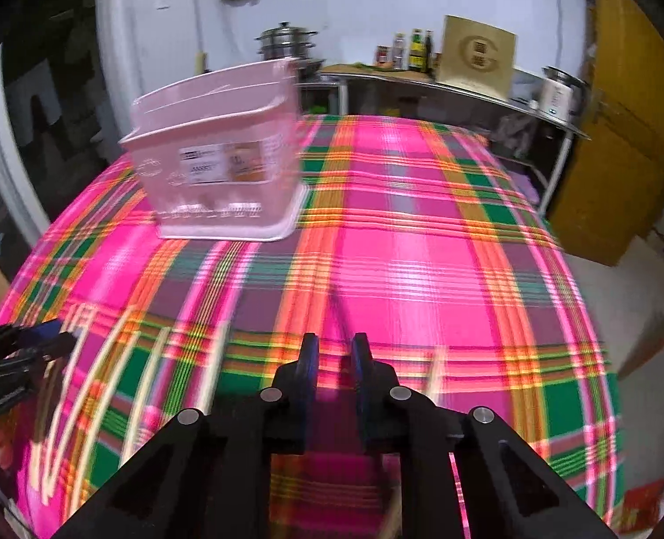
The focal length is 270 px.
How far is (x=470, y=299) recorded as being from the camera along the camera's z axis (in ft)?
0.571

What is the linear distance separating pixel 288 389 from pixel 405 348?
93mm

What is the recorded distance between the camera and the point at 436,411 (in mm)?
68

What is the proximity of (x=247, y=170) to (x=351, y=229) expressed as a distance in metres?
0.099

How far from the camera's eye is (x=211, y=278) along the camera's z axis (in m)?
0.195

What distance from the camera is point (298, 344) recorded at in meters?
0.157

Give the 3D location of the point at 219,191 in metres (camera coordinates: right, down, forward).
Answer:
(-0.089, -0.062, 0.195)

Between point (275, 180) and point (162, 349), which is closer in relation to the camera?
point (162, 349)

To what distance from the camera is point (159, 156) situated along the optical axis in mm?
171

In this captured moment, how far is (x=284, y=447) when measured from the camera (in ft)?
0.201

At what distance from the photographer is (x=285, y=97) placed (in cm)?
16.9

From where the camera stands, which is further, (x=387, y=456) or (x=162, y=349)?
(x=162, y=349)

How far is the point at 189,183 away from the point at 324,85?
3.215 ft

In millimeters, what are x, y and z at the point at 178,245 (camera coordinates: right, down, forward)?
(-144, -23, 225)

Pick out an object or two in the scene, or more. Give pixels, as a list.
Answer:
- kettle (559,94)

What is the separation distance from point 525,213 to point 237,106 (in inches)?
12.12

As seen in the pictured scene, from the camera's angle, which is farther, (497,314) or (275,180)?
(275,180)

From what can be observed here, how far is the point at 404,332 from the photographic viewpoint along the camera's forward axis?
0.160 metres
